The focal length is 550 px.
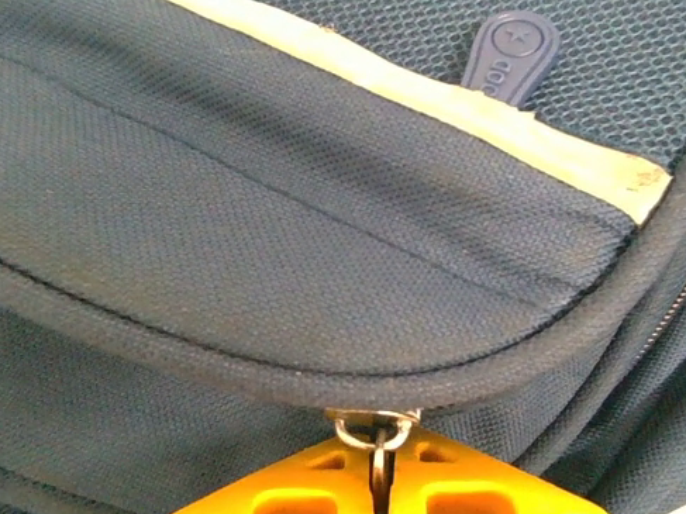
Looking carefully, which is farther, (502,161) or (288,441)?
(288,441)

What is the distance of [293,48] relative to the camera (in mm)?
93

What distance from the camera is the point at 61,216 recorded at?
0.088 meters

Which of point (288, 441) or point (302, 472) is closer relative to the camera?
point (302, 472)

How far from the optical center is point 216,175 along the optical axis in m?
0.093

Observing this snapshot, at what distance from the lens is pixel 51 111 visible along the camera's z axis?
3.82 inches

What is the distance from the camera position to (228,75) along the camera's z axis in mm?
92

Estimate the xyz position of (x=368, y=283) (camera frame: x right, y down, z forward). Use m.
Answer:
(0.004, 0.004, 0.084)

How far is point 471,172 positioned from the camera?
0.277 feet

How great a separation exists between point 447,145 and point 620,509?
88 mm

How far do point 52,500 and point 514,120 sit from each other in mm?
120

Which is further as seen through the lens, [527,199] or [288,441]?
[288,441]

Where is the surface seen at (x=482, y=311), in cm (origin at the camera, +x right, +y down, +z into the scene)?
(2.1, 0.8, 8.1)

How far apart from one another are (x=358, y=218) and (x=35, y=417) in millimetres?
81

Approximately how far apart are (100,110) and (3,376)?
6.0 centimetres

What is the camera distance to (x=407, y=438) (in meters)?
0.086

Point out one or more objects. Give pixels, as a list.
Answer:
- metal zip ring (378, 431)

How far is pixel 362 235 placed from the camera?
0.089 metres
